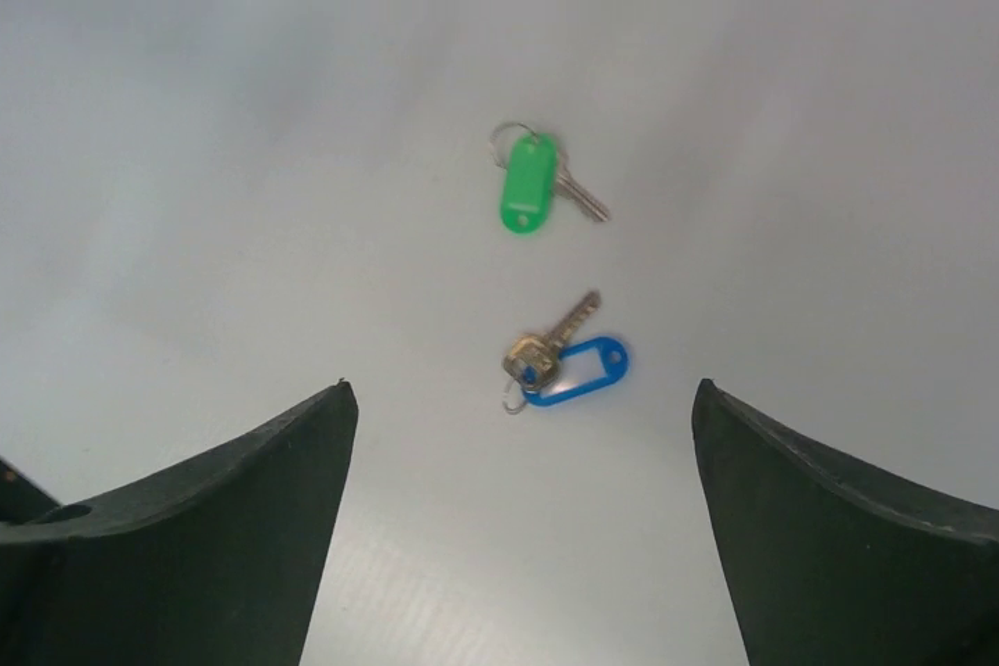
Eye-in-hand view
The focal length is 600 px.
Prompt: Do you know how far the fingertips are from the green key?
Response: 158 millimeters

